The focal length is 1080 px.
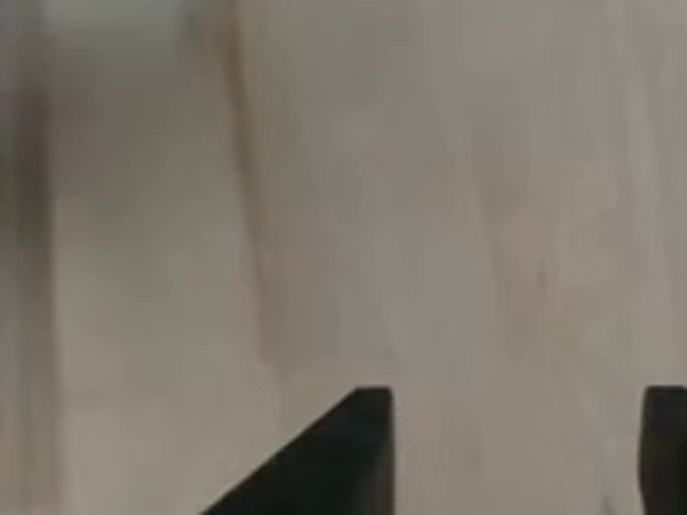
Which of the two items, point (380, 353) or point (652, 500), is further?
point (380, 353)

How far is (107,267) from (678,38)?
13.1 cm

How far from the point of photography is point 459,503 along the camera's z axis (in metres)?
0.204

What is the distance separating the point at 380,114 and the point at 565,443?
0.080 m

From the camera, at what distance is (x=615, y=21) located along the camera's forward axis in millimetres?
224

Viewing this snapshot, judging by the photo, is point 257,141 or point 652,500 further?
point 257,141

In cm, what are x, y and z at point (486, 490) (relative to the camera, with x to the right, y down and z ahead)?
(2.7, 4.4, 20.3)

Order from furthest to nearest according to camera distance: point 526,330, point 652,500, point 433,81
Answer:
point 433,81 → point 526,330 → point 652,500

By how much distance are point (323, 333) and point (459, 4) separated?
3.07 inches

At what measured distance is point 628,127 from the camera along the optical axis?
21.6cm

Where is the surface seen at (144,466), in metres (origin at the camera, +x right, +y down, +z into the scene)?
(-0.040, 0.042, 0.222)

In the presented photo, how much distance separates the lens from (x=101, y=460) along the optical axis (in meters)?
0.225

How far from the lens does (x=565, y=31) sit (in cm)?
22.6

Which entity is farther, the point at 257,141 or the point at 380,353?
the point at 257,141

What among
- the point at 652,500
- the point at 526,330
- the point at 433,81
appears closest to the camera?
the point at 652,500

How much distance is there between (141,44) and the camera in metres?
0.252

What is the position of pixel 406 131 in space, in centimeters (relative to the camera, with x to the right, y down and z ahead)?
(1.4, -2.7, 22.9)

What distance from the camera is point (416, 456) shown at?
0.683 feet

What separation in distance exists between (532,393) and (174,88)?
4.21 inches

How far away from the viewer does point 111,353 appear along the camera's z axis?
9.10 inches

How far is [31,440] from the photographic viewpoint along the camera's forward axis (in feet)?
0.755

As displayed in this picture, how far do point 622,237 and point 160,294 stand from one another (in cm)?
9.7
